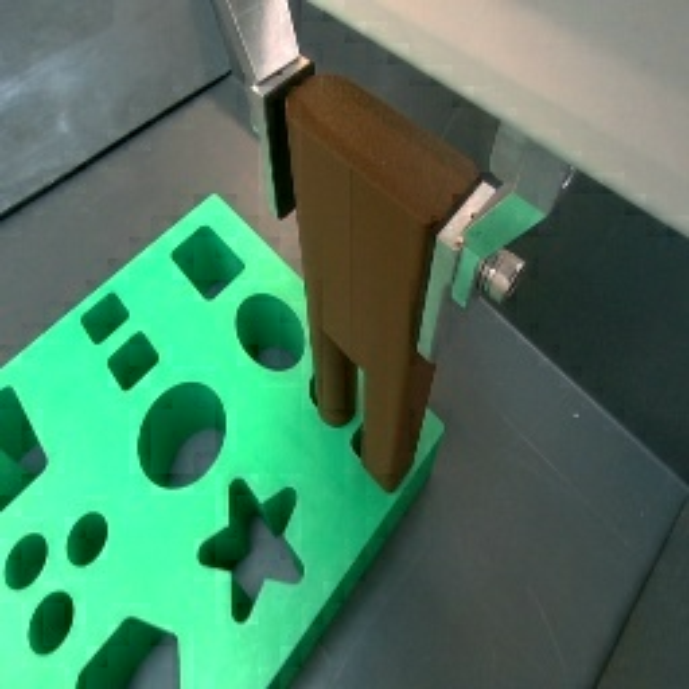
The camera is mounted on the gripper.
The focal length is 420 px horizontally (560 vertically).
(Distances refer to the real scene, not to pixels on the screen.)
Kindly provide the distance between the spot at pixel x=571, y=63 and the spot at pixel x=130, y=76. roughly 0.505 meters
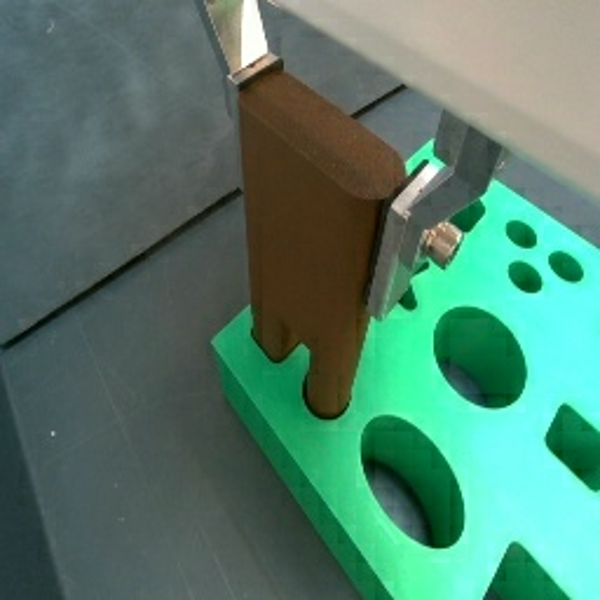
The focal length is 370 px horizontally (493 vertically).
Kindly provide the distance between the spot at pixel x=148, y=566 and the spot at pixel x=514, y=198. roughly 0.307 meters
